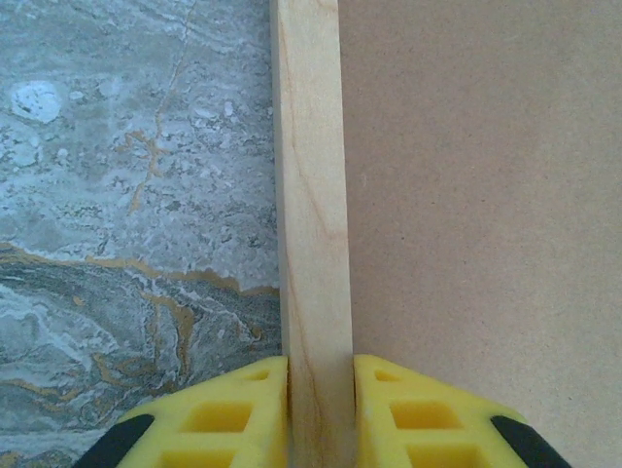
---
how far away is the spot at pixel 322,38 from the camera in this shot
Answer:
88 millimeters
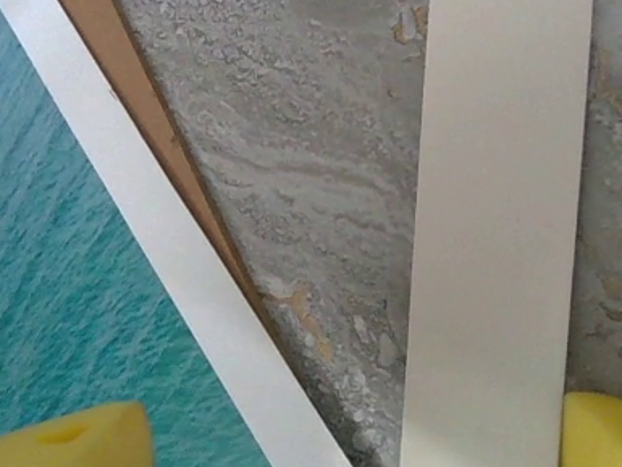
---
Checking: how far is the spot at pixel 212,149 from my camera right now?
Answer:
126 millimeters
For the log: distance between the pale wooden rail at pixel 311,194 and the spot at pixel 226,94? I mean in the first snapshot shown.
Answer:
39 millimeters
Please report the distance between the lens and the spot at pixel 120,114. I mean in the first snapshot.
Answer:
94 millimeters
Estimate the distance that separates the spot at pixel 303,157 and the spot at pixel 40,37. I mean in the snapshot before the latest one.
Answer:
70 millimeters
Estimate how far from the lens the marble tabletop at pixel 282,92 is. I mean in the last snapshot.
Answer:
117 millimeters
